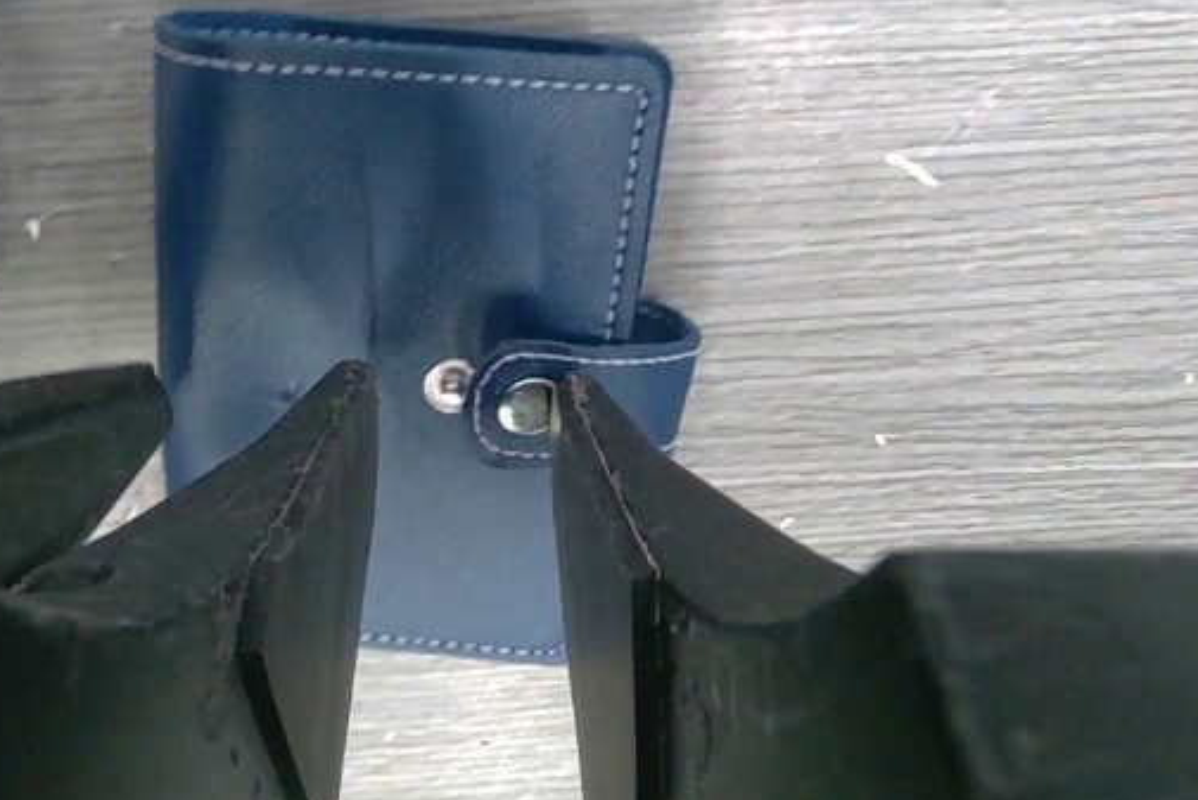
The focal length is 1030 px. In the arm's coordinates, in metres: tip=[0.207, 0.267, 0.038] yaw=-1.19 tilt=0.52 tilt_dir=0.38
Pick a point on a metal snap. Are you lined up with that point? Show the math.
Metal snap: at (444, 385)
Where the gripper would land: (462, 380)
Gap right in the image ≈ -0.003 m
Gap up in the image ≈ -0.002 m
Image right, in the arm's axes = (cos(yaw), sin(yaw)) = (cos(-1.19), sin(-1.19)) = (0.372, -0.928)
Image up, in the arm's axes = (-sin(yaw), cos(yaw)) = (0.928, 0.372)
Move = gap right × image right + gap up × image up = -0.003 × (0.372, -0.928) + (-0.002) × (0.928, 0.372) = (-0.003, 0.002) m
Target = tip + move = (0.207, 0.267) + (-0.003, 0.002) = (0.204, 0.269) m
Length of the move = √((-0.003)² + 0.002²) = 0.004 m
Lined up (within 0.02 m)? 0.004 < 0.02, so yes
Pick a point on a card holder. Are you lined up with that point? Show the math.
Card holder: at (411, 167)
Where the gripper would land: (462, 380)
Gap right in the image ≈ -0.008 m
Gap up in the image ≈ 0.032 m
Image right, in the arm's axes = (cos(yaw), sin(yaw)) = (cos(-1.19), sin(-1.19)) = (0.372, -0.928)
Image up, in the arm's axes = (-sin(yaw), cos(yaw)) = (0.928, 0.372)
Move = gap right × image right + gap up × image up = -0.008 × (0.372, -0.928) + 0.032 × (0.928, 0.372) = (0.027, 0.019) m
Target = tip + move = (0.207, 0.267) + (0.027, 0.019) = (0.234, 0.286) m
Length of the move = √(0.027² + 0.019²) = 0.033 m
Lined up (within 0.02 m)? 0.033 ≥ 0.02, so no
